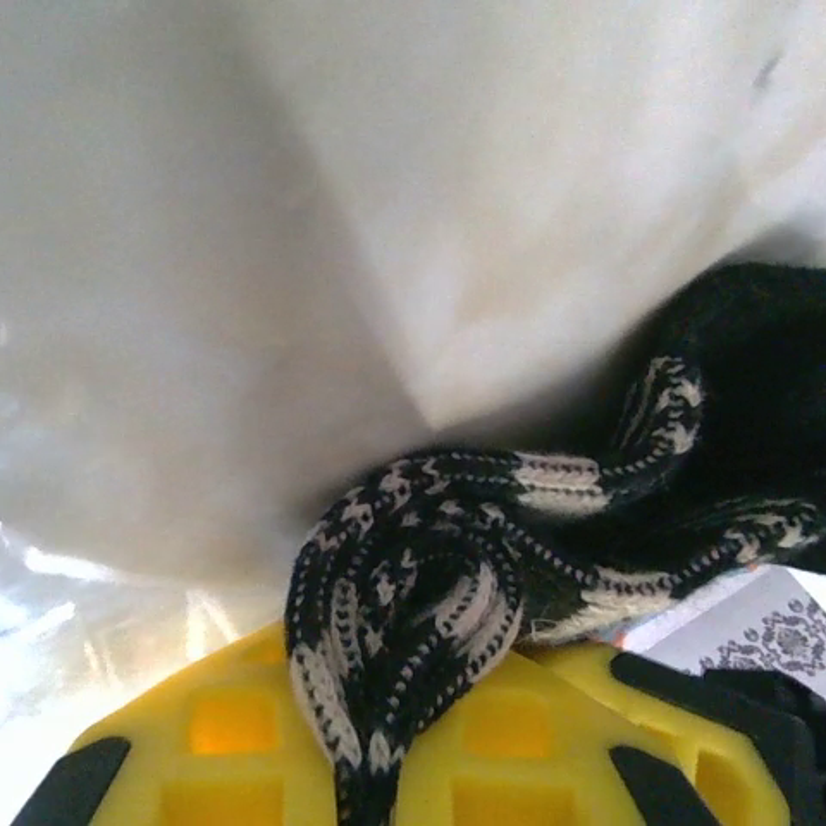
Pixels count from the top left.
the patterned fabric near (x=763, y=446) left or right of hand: Right
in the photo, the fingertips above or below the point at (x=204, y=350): Below
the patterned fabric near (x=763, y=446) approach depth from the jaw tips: 1.5 cm
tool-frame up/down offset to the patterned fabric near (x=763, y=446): Up: 2.7 cm
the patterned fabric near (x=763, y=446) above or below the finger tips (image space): Above
